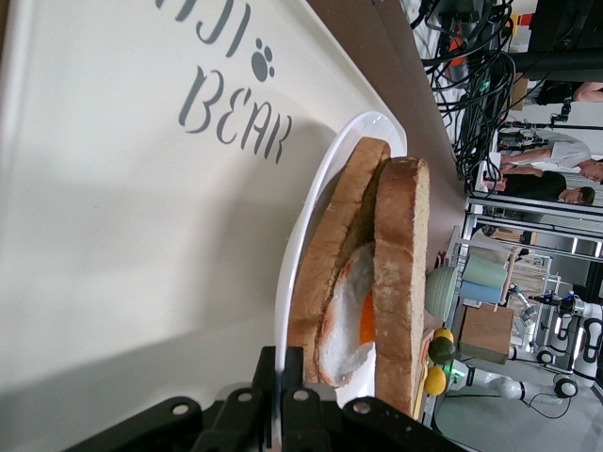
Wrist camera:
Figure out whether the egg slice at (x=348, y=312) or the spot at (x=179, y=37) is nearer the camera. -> The spot at (x=179, y=37)
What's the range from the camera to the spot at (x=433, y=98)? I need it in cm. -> 55.6 cm
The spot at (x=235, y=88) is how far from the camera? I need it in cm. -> 17.1 cm
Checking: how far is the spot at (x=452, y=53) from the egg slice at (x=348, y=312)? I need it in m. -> 0.462 m
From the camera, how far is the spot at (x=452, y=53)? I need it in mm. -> 502 mm
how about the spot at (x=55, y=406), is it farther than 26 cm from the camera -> No
